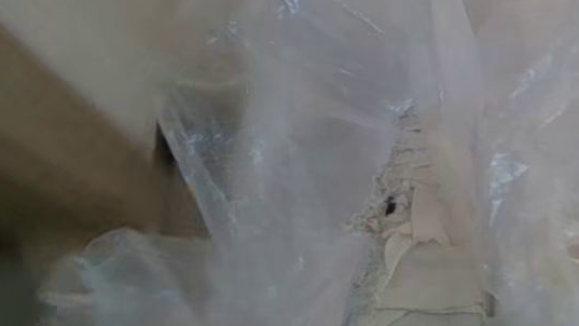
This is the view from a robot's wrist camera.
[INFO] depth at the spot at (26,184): 585 mm
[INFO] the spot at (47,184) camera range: 616 mm
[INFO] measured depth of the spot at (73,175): 667 mm
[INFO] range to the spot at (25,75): 595 mm
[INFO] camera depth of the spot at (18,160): 573 mm
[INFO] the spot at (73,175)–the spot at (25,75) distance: 110 mm
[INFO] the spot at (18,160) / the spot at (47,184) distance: 49 mm
